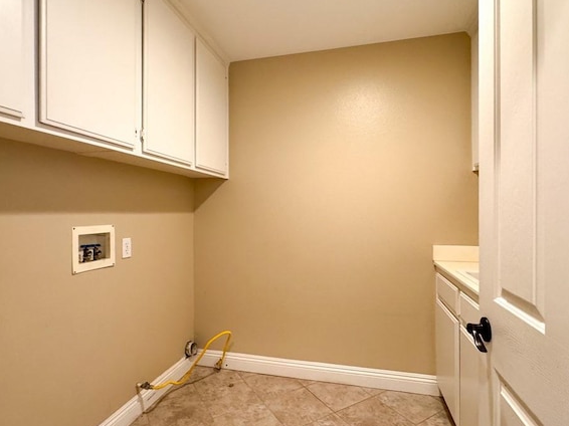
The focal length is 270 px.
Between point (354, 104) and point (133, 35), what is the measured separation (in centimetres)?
145

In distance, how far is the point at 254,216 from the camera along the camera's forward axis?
2.24 m

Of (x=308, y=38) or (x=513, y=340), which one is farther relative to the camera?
(x=308, y=38)

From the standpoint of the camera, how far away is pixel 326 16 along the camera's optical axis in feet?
5.73

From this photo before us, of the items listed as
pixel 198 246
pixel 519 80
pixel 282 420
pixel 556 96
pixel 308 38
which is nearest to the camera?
pixel 556 96

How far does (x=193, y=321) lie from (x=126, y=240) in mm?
1043

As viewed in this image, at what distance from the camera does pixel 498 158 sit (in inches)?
29.6

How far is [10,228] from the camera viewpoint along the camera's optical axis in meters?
1.10

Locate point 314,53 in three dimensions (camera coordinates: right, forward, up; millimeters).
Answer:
(231, 2125, 1242)

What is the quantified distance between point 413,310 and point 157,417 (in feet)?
5.94

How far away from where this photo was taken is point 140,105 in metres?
1.35

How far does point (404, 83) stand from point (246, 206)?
1504mm

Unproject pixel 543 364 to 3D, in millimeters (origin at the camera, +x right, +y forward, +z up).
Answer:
(513, 533, -300)

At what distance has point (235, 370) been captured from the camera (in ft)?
7.22

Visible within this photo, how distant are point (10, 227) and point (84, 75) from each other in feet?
2.22

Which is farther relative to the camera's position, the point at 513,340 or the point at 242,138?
the point at 242,138

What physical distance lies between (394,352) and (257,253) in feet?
4.11

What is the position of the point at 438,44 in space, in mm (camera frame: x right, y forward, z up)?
(1086, 1911, 1185)

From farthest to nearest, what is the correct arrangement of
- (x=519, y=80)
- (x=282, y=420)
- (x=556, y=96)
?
(x=282, y=420)
(x=519, y=80)
(x=556, y=96)

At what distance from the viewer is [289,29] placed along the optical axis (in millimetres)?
1874

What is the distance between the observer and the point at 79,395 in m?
1.36

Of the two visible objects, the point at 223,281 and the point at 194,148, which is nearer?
the point at 194,148

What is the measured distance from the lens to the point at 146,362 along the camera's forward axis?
5.87 ft
